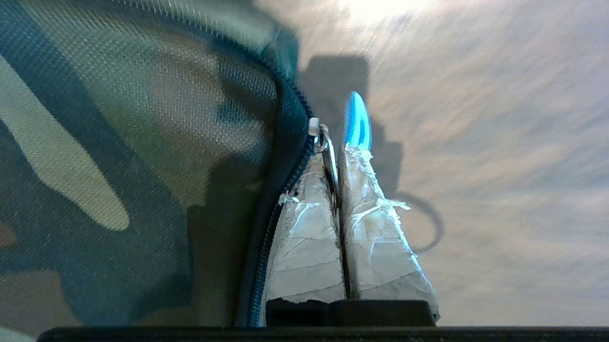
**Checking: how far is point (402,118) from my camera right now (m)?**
0.221 meters

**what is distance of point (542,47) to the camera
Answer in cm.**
19.3 centimeters

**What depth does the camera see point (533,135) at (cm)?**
21.7 centimeters

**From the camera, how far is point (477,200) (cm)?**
24.4 centimeters

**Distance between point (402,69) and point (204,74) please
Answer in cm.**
13.1 centimeters

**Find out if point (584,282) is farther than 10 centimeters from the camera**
yes

